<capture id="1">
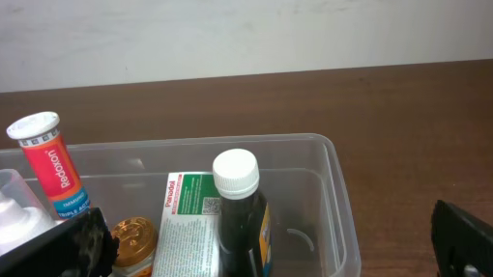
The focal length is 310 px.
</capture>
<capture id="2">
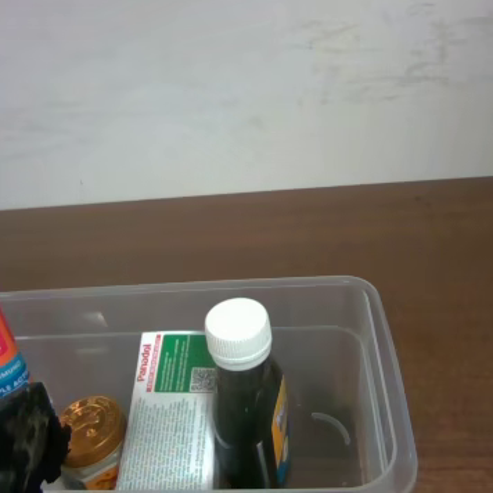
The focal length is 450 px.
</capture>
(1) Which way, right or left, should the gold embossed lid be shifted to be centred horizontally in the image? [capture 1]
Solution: right
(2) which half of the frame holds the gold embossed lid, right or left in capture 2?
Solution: left
